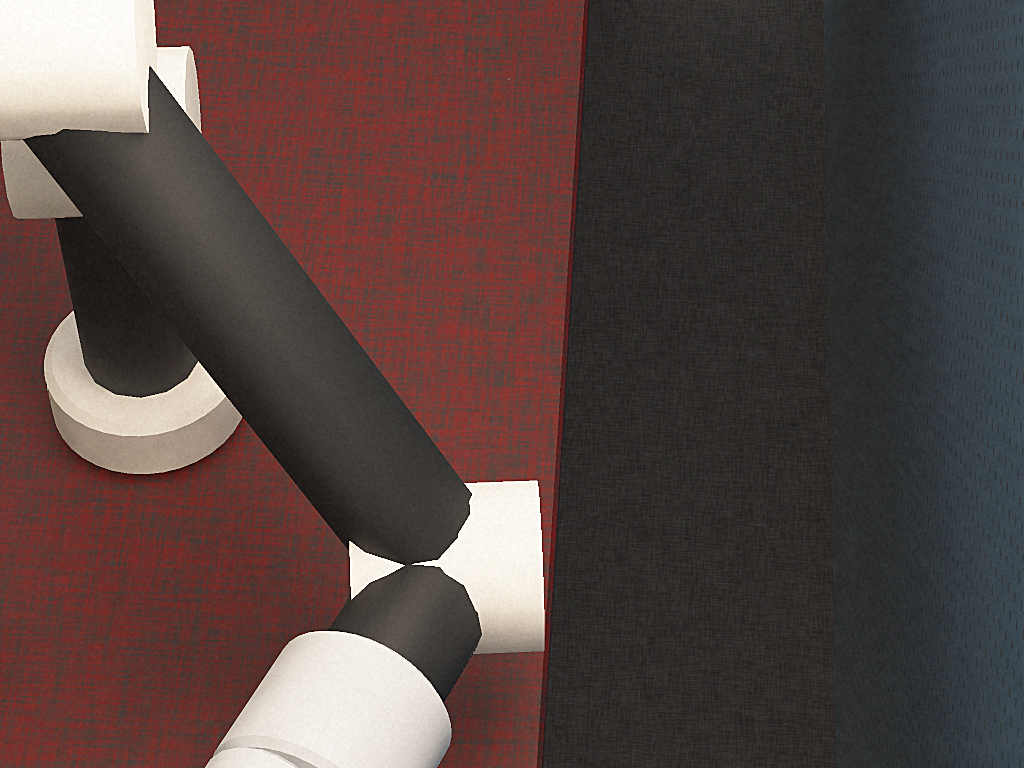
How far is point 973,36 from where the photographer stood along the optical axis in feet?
4.37

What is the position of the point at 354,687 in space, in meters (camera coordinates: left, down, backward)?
(0.056, 0.108, -0.975)

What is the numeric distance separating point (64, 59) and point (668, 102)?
1.54 m

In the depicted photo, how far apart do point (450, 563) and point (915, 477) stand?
0.55 metres

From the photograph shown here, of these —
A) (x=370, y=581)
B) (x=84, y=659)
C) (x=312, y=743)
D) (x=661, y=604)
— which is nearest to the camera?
(x=312, y=743)

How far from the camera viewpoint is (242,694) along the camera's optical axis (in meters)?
1.14

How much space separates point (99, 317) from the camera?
1157 millimetres

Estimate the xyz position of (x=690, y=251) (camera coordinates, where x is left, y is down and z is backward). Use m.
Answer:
(-0.149, -0.111, -2.303)

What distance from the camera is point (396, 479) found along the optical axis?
3.334 feet

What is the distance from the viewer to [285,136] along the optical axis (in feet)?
4.41

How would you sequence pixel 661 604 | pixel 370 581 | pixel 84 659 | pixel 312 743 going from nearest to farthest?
pixel 312 743 → pixel 370 581 → pixel 84 659 → pixel 661 604

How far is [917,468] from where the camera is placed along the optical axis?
1.51 meters

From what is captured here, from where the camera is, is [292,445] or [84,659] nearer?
[292,445]

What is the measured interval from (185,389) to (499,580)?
8.95 inches

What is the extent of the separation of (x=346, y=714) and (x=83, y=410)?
0.28 meters

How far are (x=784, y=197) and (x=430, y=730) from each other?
55.33 inches

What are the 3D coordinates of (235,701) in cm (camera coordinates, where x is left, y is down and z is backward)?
(11.4, 13.1, -113.8)

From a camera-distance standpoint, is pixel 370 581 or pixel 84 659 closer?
pixel 370 581

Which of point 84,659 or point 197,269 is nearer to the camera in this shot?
point 197,269

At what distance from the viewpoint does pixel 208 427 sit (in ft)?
3.94

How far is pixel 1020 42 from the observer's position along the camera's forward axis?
116.3 centimetres

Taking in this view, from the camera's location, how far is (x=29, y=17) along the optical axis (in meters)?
0.91

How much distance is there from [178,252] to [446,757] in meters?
0.27
